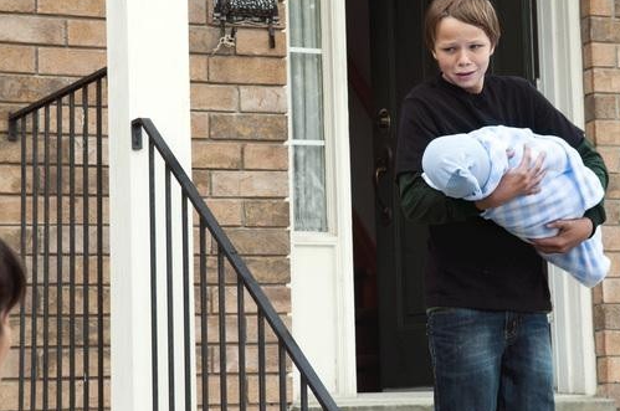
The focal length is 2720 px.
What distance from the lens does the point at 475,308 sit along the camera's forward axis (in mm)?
6167

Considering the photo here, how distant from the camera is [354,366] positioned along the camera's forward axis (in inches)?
402

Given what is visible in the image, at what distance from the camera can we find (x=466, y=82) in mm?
6319

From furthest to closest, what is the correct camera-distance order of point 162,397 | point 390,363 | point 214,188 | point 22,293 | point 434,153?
point 390,363
point 214,188
point 162,397
point 434,153
point 22,293

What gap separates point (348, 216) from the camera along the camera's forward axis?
10392mm

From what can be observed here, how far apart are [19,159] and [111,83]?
1.62m

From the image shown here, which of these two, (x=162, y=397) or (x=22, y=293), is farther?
(x=162, y=397)

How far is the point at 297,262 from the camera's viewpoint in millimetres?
10252

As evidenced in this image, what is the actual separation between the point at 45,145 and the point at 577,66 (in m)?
2.94

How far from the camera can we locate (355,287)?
13902 millimetres

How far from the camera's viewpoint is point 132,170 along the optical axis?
288 inches

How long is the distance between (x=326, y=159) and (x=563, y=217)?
4286mm

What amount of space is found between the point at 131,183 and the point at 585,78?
373 centimetres

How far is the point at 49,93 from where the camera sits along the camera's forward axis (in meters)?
9.27

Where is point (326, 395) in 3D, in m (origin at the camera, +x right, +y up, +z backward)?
(0.04, -0.42, -6.06)

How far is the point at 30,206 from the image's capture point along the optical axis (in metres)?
9.21

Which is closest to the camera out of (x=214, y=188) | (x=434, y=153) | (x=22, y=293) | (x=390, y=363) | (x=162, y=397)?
(x=22, y=293)

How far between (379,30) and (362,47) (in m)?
1.49

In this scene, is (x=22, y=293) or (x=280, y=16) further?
(x=280, y=16)

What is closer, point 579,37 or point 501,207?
point 501,207

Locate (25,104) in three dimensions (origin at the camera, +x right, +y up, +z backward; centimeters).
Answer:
(-96, 34, -920)

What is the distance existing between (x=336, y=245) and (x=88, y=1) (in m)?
1.53

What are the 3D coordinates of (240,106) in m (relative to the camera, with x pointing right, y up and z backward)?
(-0.25, 0.35, -9.71)
